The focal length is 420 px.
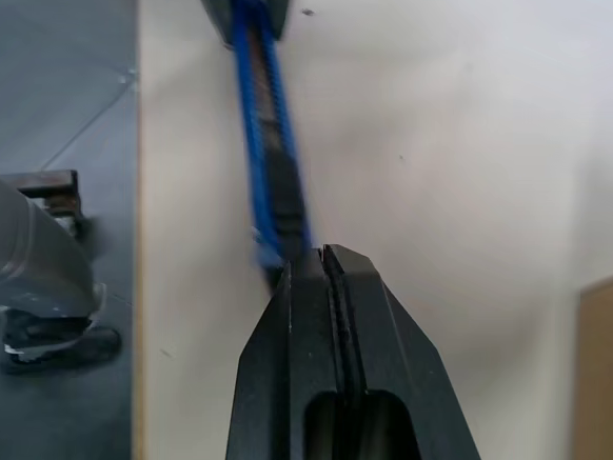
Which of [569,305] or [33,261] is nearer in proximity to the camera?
[569,305]

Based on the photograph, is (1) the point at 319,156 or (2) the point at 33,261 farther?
(2) the point at 33,261

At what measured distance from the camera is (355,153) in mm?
131

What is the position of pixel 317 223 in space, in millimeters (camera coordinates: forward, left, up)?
(118, -3, 2)

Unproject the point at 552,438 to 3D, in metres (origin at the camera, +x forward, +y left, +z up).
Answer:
(0.106, -0.063, -0.054)

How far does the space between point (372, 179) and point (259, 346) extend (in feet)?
0.249

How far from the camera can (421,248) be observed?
12.2 centimetres

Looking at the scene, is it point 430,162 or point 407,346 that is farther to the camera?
point 430,162

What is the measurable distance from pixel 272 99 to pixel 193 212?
46 millimetres

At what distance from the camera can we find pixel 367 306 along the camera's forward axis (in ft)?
0.227

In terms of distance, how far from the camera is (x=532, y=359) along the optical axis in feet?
0.374

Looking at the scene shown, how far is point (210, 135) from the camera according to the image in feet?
0.410

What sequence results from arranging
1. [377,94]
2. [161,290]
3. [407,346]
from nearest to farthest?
1. [407,346]
2. [161,290]
3. [377,94]

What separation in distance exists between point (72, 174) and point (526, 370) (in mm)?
837

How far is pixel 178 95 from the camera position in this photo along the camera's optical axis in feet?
0.423

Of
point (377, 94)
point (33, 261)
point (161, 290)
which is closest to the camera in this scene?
point (161, 290)

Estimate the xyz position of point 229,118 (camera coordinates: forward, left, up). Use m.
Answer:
(0.129, 0.024, 0.035)

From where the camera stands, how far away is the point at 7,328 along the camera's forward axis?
558 millimetres

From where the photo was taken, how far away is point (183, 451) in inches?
3.59

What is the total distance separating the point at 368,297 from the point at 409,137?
0.083m

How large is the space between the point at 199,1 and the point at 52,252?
0.346m

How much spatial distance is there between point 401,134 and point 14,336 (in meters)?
0.627

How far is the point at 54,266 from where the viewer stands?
0.412m
